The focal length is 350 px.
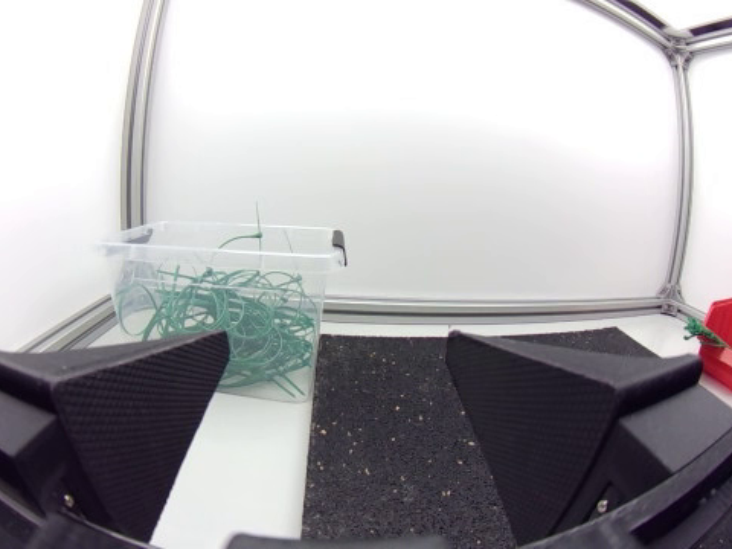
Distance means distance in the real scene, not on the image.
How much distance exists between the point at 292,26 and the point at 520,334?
692 millimetres

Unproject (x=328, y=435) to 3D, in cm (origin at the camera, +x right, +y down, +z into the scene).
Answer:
(-3.3, 15.5, 30.5)

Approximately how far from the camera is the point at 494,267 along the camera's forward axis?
2.172 feet

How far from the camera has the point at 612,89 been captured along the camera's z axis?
579mm

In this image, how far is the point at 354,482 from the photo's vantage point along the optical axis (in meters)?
0.249

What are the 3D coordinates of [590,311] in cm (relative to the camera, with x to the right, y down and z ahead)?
(51.9, 9.4, 67.4)

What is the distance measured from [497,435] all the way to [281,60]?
0.643 metres

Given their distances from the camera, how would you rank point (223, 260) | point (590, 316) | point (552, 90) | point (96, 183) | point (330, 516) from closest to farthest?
1. point (330, 516)
2. point (223, 260)
3. point (96, 183)
4. point (552, 90)
5. point (590, 316)

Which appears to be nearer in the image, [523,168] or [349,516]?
[349,516]

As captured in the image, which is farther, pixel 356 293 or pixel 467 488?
pixel 356 293

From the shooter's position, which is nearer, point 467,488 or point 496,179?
point 467,488

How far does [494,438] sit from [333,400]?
31.8cm

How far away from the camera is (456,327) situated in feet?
2.038

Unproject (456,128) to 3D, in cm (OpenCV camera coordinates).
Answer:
(17.2, -26.5, 58.4)

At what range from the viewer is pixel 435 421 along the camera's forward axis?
0.338 meters

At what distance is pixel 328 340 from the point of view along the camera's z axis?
50.3 cm

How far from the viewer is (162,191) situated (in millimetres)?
562

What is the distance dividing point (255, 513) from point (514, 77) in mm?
773

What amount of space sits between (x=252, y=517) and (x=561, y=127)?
0.801 meters

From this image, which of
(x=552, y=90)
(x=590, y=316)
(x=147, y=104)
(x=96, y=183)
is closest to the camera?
(x=96, y=183)

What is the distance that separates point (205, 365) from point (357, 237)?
0.554m

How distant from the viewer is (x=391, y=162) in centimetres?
59.1

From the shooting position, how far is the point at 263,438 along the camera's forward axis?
302 millimetres
